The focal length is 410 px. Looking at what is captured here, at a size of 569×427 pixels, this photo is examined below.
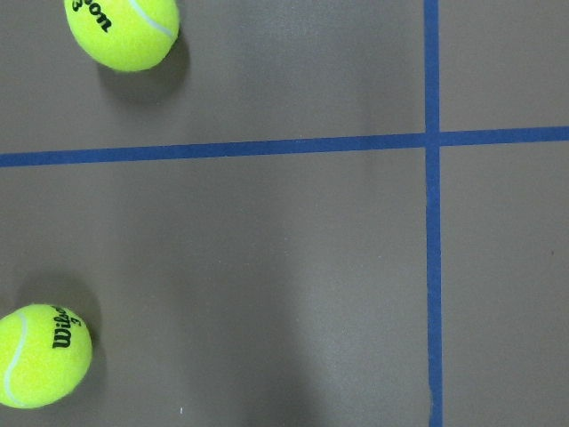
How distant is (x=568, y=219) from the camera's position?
0.291 metres

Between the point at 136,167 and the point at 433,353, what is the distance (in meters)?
0.262

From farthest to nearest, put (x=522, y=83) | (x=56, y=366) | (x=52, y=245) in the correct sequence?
(x=52, y=245), (x=522, y=83), (x=56, y=366)

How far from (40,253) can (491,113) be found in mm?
351

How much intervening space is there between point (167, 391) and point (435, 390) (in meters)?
0.205

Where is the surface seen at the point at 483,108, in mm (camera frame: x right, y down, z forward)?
(140, -73, 289)

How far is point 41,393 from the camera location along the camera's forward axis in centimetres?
26.2

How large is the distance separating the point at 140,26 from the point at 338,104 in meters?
0.139

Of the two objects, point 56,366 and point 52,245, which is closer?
point 56,366

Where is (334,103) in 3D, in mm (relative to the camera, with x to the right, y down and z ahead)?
(36, -78, 295)

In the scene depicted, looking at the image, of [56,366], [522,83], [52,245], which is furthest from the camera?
[52,245]

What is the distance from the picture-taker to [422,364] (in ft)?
1.004

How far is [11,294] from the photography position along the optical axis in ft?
1.054

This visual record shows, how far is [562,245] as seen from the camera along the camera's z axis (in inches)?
11.54

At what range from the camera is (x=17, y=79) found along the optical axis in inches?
12.12

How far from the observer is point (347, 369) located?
1.017 feet

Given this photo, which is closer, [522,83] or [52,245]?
[522,83]

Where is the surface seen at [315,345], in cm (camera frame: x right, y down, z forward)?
(2.3, 10.1, 31.0)

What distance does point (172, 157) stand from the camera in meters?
0.305

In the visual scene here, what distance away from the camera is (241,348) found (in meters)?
0.313

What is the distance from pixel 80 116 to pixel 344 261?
0.225m

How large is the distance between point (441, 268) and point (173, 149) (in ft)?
0.708
